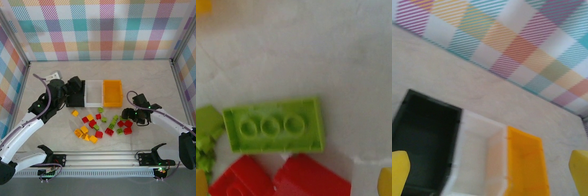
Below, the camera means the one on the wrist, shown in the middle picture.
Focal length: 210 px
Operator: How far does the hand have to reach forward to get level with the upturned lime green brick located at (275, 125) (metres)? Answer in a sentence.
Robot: Along the gripper's pointing direction, the upturned lime green brick located at (275, 125) lies ahead of the fingertips by 0.043 metres.
